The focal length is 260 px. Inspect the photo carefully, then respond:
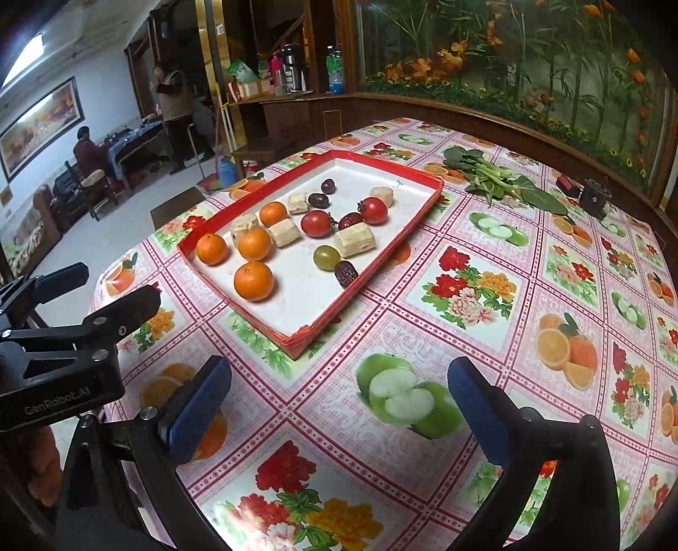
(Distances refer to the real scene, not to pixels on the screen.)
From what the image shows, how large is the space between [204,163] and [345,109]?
2146 millimetres

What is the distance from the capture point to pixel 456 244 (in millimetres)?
270

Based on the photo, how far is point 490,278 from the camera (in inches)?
9.22

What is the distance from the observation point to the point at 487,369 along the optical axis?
174 millimetres

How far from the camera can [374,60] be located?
1050mm

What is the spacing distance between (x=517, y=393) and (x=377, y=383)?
0.116 m

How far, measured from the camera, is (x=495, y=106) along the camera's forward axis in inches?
33.57

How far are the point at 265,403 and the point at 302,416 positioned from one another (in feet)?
0.096

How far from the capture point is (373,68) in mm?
1086

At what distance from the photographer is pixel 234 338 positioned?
0.209 meters

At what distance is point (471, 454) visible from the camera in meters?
0.132

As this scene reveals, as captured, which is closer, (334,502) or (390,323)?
(334,502)

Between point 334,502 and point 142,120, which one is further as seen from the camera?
point 142,120

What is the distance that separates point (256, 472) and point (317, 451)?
0.044 meters

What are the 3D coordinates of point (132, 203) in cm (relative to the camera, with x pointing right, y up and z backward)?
(-237.9, 92.1, -225.2)

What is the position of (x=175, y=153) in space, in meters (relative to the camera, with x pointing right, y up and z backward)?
(-2.261, 1.811, -2.808)

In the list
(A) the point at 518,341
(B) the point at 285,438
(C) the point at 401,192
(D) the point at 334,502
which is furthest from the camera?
(C) the point at 401,192

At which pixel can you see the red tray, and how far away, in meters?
(321, 326), 0.193 meters
